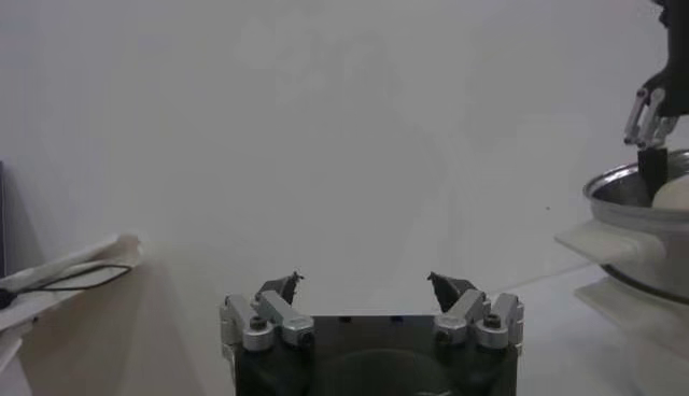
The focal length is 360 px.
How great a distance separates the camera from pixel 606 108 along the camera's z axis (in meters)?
0.640

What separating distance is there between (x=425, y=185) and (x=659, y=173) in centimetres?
36.8

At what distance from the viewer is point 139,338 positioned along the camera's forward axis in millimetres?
692

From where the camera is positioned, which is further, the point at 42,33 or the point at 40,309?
the point at 42,33

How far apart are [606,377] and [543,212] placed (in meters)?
0.326

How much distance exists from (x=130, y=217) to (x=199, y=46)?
33.3cm

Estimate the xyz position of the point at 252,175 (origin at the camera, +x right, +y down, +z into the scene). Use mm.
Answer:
(-170, -43, 642)

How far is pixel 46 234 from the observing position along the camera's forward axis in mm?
655

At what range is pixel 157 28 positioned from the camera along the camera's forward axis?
1.946 feet

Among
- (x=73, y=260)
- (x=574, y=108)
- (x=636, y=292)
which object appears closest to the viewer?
(x=636, y=292)

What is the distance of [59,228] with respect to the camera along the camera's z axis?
2.143ft

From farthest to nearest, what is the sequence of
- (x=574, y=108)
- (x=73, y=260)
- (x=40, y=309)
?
(x=574, y=108), (x=73, y=260), (x=40, y=309)

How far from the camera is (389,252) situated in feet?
2.211

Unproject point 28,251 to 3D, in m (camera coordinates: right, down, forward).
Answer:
(-0.602, 0.098, 0.665)

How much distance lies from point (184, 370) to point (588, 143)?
0.896 m

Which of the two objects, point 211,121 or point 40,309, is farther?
point 211,121

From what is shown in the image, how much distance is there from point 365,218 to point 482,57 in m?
0.354

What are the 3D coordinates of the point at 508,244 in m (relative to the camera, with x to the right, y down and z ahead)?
(0.313, 0.087, 0.679)

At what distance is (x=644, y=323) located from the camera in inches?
11.04

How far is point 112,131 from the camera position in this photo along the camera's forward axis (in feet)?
2.039

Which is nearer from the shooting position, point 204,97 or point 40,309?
point 40,309

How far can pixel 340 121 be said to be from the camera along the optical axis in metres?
0.631

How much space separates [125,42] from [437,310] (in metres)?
0.741
